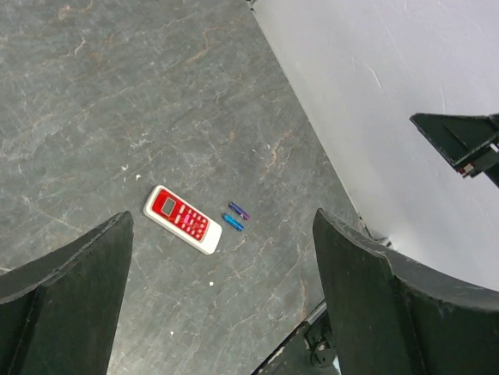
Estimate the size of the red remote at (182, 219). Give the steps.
Real span ≈ 13.4 cm
Edge pixels: (149, 197), (217, 242)
Apparent span = √((217 - 149)² + (242 - 197)²) = 82 px
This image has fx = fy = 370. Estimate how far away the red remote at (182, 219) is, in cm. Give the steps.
Distance from the camera = focal length · real span / apparent span = 370 · 13.4 / 82 = 60.5 cm
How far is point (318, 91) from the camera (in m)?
0.95
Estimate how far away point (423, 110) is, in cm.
79.6
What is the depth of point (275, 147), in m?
0.80
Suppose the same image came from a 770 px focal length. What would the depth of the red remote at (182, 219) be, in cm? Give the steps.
Distance from the camera = focal length · real span / apparent span = 770 · 13.4 / 82 = 125.8 cm
